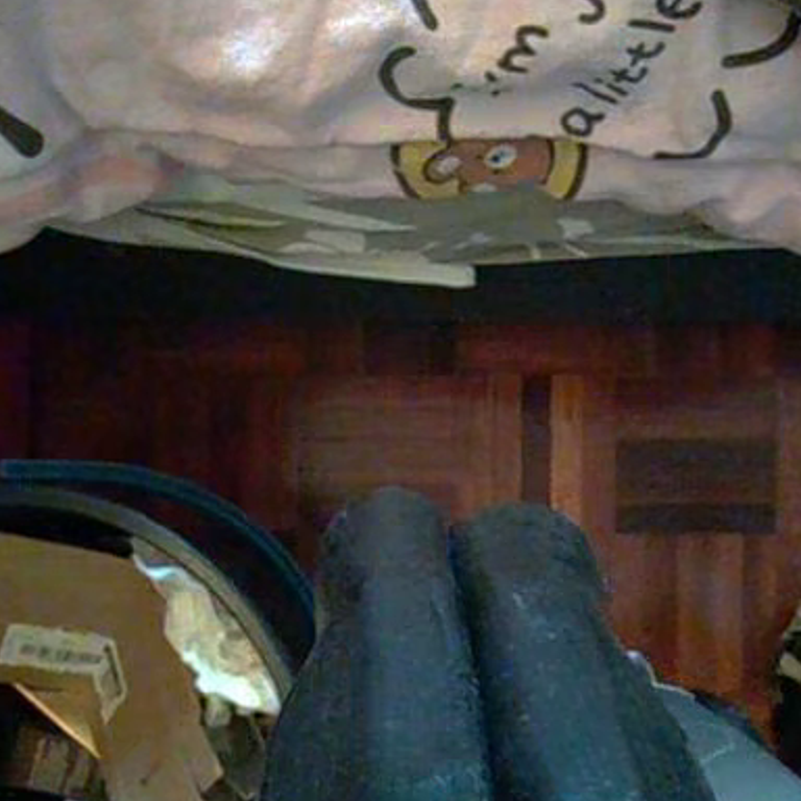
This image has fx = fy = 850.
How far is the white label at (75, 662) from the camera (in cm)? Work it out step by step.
Real size ≈ 7.9 cm
Edge pixels: (8, 626), (126, 689)
Size in the image = sqrt((126 - 8)^2 + (689 - 626)^2) = 134 px
Distance = focal length * real size / size in the image = 850 * 7.9 / 134 = 50.1 cm
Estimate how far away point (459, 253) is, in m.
0.44
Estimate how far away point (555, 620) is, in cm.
6.8
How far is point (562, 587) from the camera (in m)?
0.07
